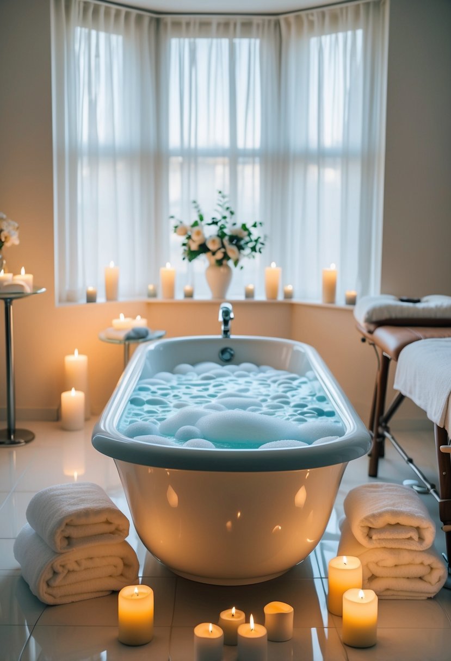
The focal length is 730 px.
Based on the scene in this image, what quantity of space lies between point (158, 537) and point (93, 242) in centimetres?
247

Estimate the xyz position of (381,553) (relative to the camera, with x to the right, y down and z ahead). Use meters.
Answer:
(0.47, 0.67, 2.21)

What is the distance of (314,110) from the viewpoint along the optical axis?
4301 millimetres

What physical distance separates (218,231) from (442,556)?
244cm

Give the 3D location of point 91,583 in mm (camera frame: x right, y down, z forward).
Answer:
(-400, 756, 2184)

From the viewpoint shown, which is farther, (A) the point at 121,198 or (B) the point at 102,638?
(A) the point at 121,198

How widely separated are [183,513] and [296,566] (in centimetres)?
59

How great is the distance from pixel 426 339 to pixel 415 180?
1.35m

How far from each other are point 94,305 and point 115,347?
0.29 meters

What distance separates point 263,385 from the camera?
338 cm

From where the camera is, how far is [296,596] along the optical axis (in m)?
2.20

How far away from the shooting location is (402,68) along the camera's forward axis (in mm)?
3883

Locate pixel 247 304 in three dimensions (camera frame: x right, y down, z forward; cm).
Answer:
(13, -16, 443)

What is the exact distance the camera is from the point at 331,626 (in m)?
2.06

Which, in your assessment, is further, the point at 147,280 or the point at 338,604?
the point at 147,280

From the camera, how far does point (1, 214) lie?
3643 millimetres

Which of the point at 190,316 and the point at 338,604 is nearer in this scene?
the point at 338,604

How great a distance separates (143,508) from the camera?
2.12 meters

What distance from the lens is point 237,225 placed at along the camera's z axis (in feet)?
14.8

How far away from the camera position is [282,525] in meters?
2.04

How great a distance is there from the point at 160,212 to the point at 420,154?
156cm
